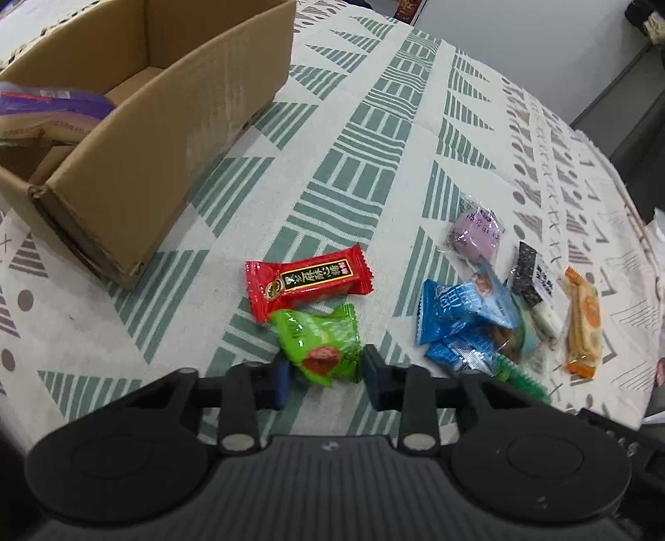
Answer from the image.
1. What's farther from the viewpoint: the black-and-white cake packet at (536, 291) or the red candy bar at (308, 285)?
The farther one is the black-and-white cake packet.
2. Roughly how far is the light green candy packet at (322, 343) from the lilac pastry packet at (476, 237) in the actual scene?
About 140 millimetres apart.
3. Let me check the distance from the orange cracker packet at (584, 321) to the tabletop at (374, 137).
I'd say 247 millimetres.
4. For the open cardboard box at (137, 137) and the light green candy packet at (322, 343), whose distance to the camera is larger?
The light green candy packet is the more distant one.
5. Checking: how far is the orange cracker packet at (584, 321) from my camera right now?
I'd say 202 millimetres.
6. Please tell me the depth of the tabletop at (374, 137) as seen from the camera.
I'd say 242 millimetres.
